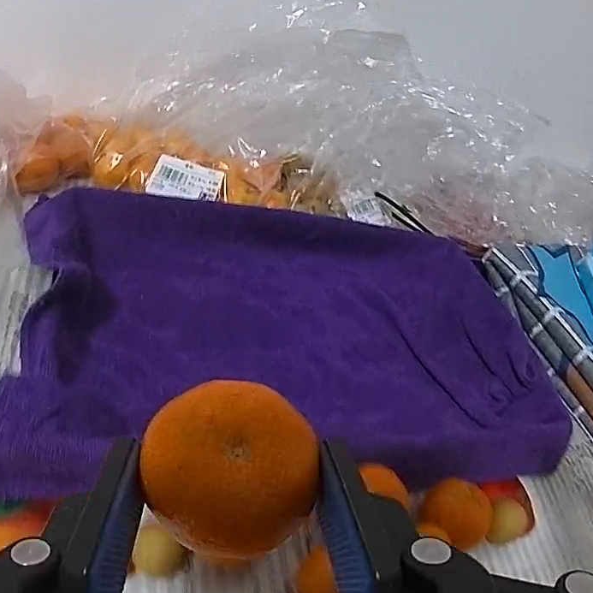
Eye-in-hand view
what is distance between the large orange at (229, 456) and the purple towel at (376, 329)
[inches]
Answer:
11.4 inches
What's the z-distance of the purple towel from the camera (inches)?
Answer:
14.6 inches
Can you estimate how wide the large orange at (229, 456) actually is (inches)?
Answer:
1.5 inches
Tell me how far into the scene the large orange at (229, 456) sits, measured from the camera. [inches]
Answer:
4.0 inches
